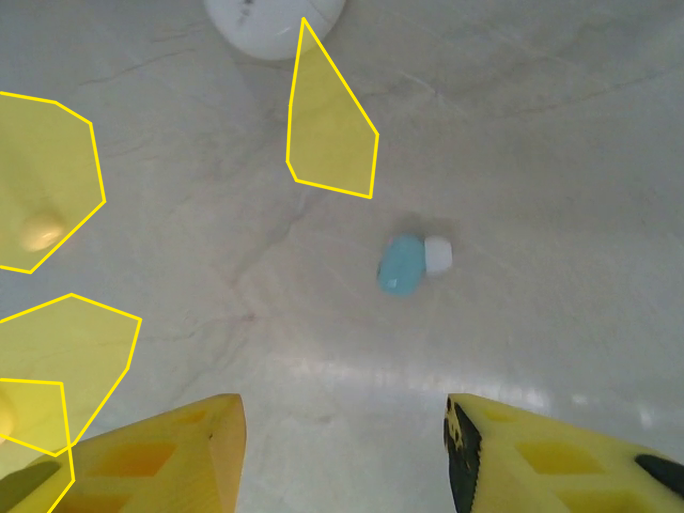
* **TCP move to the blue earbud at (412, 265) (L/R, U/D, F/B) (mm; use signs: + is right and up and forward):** [+23, +9, +55]
